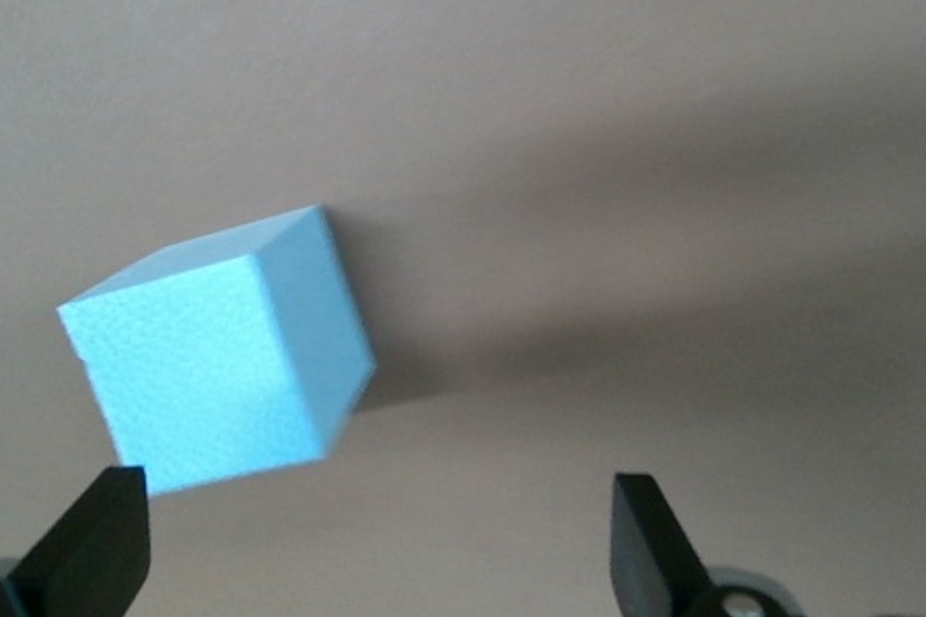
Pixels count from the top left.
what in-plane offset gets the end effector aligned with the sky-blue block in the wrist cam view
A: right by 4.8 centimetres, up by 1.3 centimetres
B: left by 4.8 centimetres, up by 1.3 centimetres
B
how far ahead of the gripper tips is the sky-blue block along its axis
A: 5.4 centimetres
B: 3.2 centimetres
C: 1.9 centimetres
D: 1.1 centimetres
A
